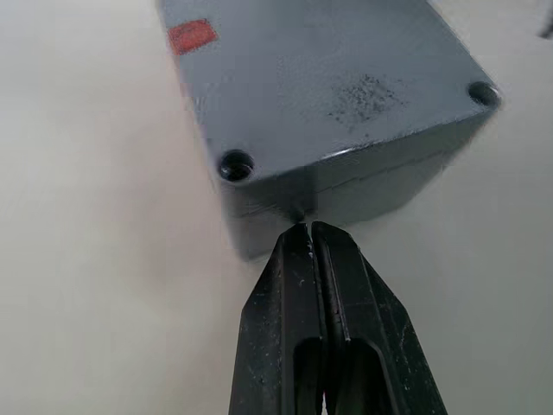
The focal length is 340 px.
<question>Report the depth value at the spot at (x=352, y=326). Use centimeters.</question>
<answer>5.8 cm.</answer>
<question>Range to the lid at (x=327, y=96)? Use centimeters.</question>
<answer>7.8 cm.</answer>
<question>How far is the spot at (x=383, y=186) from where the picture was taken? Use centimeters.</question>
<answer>9.2 cm.</answer>
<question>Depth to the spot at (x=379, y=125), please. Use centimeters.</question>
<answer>7.3 cm.</answer>
